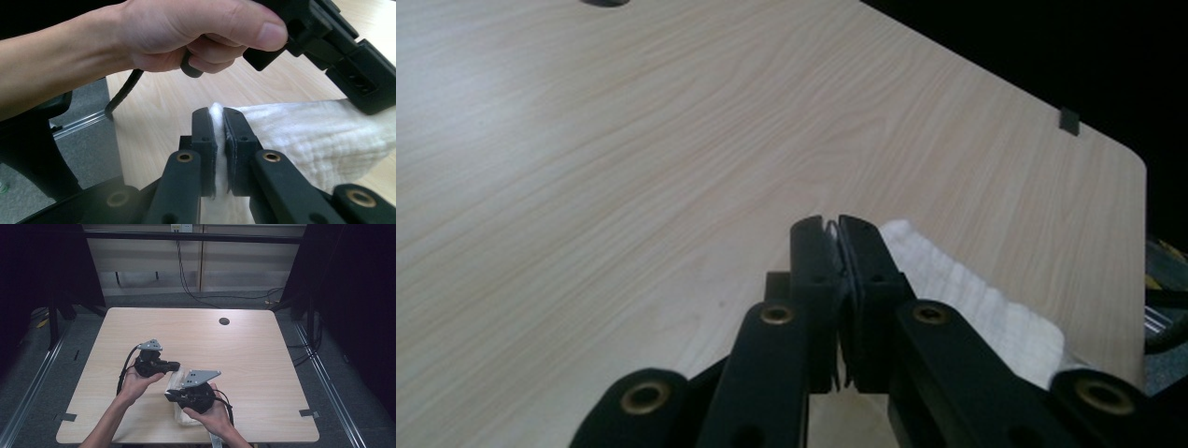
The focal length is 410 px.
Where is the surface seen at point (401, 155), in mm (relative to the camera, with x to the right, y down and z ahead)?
(-218, -38, 225)

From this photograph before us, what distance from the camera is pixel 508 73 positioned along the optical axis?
11.09 inches

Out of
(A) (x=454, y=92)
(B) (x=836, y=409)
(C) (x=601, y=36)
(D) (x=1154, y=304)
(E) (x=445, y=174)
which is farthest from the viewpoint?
(D) (x=1154, y=304)

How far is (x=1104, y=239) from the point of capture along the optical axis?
1.071ft

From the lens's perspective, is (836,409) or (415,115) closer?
(836,409)

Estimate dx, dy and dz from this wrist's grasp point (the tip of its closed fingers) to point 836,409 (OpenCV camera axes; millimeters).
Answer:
(12, 84, 85)

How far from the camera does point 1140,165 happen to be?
16.26 inches

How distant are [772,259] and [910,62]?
303 mm

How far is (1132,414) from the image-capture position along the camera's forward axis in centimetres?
4.9

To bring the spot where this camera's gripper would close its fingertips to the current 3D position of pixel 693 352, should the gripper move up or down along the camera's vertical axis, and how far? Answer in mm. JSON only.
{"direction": "down", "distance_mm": 55}

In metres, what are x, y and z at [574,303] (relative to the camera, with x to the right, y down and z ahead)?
(-0.108, 0.039, 0.199)

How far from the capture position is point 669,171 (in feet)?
0.864

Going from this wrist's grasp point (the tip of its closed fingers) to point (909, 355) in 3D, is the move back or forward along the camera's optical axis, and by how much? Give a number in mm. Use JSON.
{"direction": "back", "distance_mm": 49}

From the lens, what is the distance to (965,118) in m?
0.386

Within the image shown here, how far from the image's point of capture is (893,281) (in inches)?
3.02

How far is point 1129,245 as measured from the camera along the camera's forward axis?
0.330 metres

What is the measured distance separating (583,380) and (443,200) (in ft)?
0.423

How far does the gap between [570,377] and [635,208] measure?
99 millimetres

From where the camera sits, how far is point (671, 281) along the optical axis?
0.218m

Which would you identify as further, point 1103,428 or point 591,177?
point 591,177

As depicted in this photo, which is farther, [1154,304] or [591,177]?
[1154,304]

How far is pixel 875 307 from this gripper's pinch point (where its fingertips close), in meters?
0.039

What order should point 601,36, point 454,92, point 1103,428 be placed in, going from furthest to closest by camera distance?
1. point 601,36
2. point 454,92
3. point 1103,428

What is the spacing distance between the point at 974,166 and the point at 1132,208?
15.7 centimetres

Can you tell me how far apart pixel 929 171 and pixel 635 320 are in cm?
24.3

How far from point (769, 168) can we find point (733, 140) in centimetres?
3.5

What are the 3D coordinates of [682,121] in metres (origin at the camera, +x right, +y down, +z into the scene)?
(-0.079, -0.074, 0.294)
